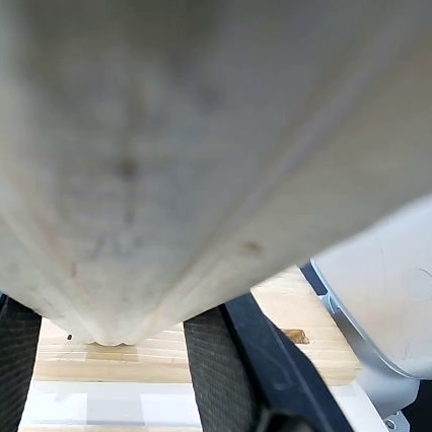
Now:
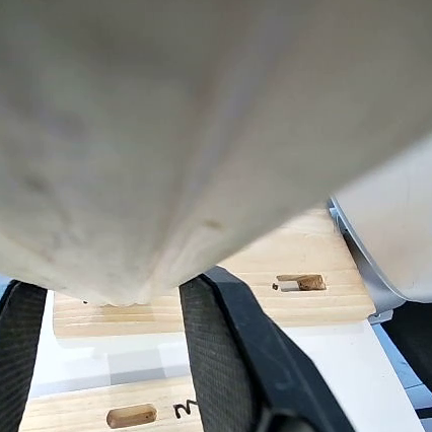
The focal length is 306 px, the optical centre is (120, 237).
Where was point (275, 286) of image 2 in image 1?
hidden
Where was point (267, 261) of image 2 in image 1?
hidden
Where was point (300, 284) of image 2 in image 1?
hidden
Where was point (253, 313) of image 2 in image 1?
on the gripper
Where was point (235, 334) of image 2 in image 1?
on the gripper
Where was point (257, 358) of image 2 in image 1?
on the gripper
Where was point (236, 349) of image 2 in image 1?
on the gripper
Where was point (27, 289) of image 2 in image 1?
on the gripper
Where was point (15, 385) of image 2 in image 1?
on the gripper
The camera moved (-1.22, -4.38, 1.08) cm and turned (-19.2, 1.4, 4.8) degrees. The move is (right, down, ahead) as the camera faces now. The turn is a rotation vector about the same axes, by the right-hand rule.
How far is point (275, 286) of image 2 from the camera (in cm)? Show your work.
In image 1: hidden, so can't triangulate
Depth ≈ 22.9 cm
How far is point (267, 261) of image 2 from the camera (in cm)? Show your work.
In image 1: hidden, so can't triangulate
Depth ≈ 23.8 cm
